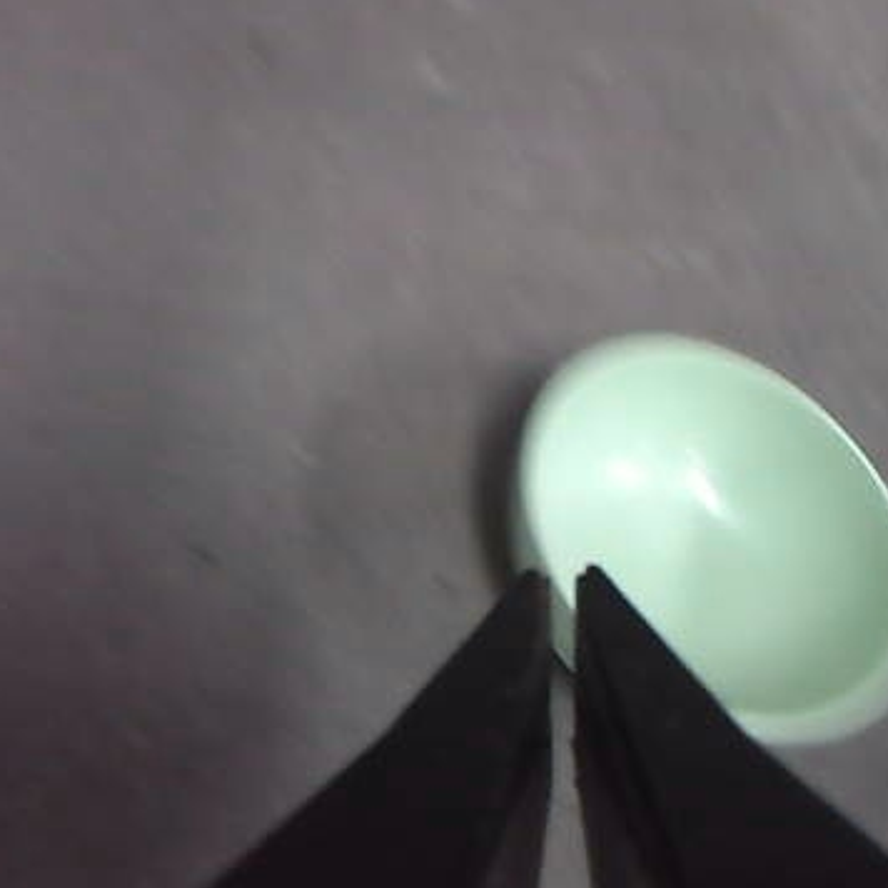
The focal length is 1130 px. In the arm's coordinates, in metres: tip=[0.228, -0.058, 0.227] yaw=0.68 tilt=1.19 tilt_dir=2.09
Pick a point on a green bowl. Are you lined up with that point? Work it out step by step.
Green bowl: at (682, 467)
Going straight down, the gripper lands: below the image
Error right in the image ≈ 0.115 m
Error up in the image ≈ 0.190 m
Image right, in the arm's axes = (cos(yaw), sin(yaw)) = (cos(0.68), sin(0.68)) = (0.778, 0.629)
Image up, in the arm's axes = (-sin(yaw), cos(yaw)) = (-0.629, 0.778)
Move = error right × image right + error up × image up = 0.115 × (0.778, 0.629) + 0.190 × (-0.629, 0.778) = (-0.030, 0.220) m
New position = tip + move = (0.228, -0.058) + (-0.030, 0.220) = (0.198, 0.162) m
Distance to move = √((-0.030)² + 0.220²) = 0.222 m
Lined up (within 0.02 m)? 0.222 ≥ 0.02, so no
